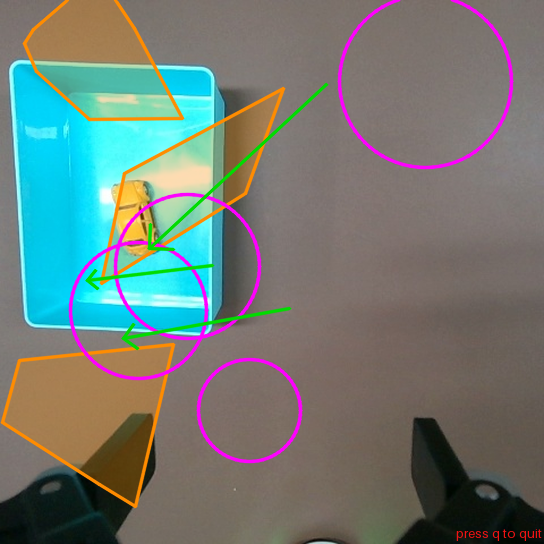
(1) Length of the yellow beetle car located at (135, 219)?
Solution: 10 cm, roughly.
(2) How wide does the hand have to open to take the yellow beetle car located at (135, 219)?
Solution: Looks like 5 cm.
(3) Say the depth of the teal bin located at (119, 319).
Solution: Somewhere near 59 cm.
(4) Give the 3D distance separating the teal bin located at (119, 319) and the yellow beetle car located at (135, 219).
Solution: Approximately 14 cm.
